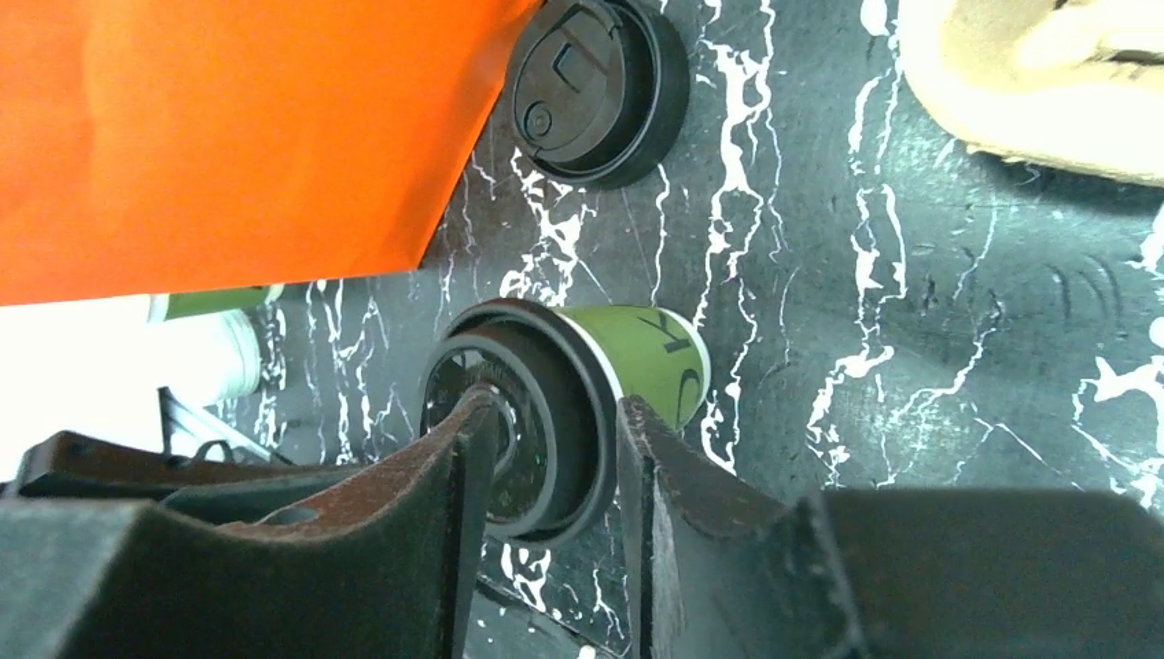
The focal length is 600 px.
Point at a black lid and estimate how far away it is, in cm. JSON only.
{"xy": [596, 83], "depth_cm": 25.7}
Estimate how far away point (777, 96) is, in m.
0.249
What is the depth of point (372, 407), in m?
0.470
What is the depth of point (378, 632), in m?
0.064
